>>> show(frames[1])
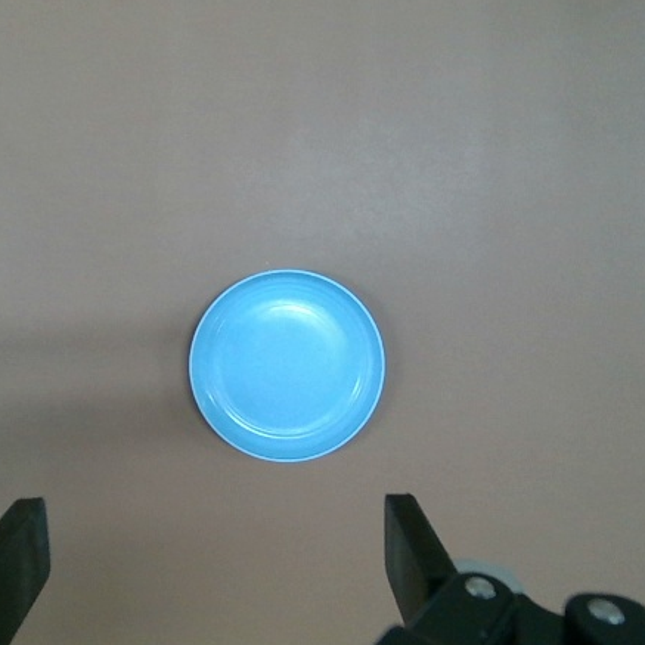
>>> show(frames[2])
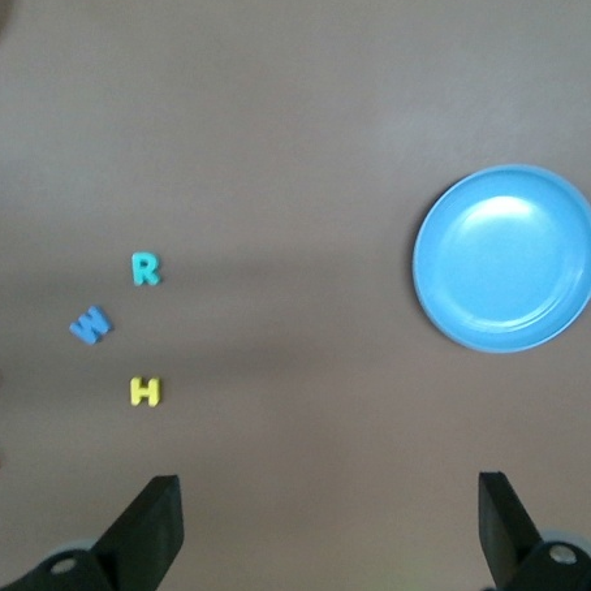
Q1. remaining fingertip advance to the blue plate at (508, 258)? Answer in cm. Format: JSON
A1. {"answer_cm": 39.1}

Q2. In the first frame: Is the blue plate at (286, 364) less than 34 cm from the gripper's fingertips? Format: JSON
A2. {"answer": false}

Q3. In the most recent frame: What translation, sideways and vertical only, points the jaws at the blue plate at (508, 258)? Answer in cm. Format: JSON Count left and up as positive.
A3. {"left_cm": -17.0, "up_cm": 5.7}

